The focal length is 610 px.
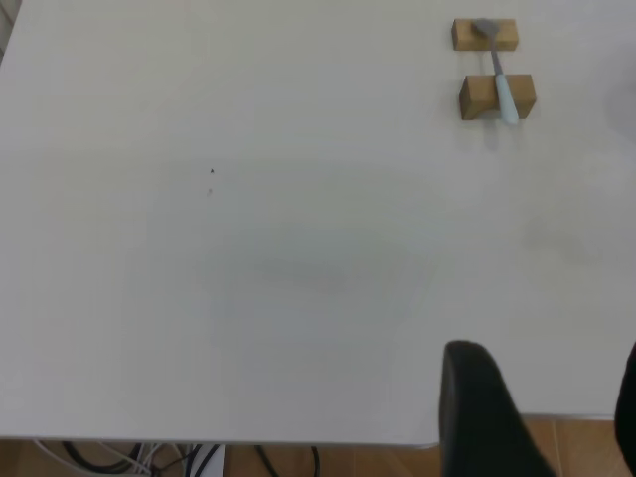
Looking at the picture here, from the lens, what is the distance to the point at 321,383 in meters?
0.474

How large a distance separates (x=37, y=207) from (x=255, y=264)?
0.660 ft

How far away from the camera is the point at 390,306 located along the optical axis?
502 mm

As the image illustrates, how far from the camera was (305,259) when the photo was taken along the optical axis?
1.705 feet

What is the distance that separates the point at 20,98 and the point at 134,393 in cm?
31.8

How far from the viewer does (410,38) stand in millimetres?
630

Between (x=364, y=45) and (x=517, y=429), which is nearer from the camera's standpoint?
(x=517, y=429)

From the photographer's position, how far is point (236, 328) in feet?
1.615

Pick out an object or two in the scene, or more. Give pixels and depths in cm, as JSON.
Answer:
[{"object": "spoon", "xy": [500, 79], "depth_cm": 55.3}]

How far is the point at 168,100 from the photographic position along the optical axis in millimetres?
592

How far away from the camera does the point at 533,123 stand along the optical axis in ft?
1.917

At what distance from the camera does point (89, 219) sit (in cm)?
53.5

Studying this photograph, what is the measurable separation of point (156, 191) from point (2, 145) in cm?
15.4

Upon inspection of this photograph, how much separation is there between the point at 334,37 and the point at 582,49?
0.253 m

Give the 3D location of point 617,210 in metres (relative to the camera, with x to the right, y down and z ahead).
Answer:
(0.259, -0.032, 0.543)

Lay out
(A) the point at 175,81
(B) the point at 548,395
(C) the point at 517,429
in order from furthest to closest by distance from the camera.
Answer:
(A) the point at 175,81 → (B) the point at 548,395 → (C) the point at 517,429

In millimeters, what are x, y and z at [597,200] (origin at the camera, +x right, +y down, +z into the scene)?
(243, -41, 548)
